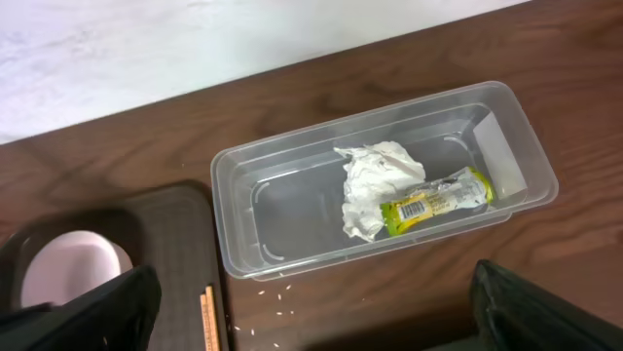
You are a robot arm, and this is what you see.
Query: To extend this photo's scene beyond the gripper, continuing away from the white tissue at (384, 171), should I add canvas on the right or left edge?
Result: Left
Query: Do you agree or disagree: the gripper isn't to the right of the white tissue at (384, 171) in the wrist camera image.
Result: Agree
